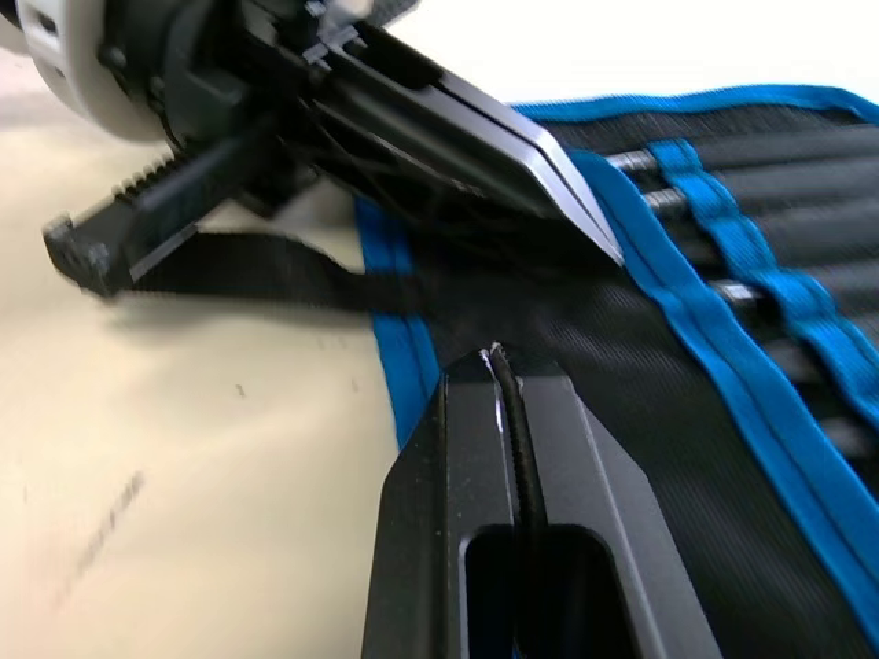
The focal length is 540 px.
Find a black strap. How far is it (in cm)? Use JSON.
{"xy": [249, 267], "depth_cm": 11.7}
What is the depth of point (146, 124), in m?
0.118
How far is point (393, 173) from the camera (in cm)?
11.2
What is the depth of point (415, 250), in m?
0.129
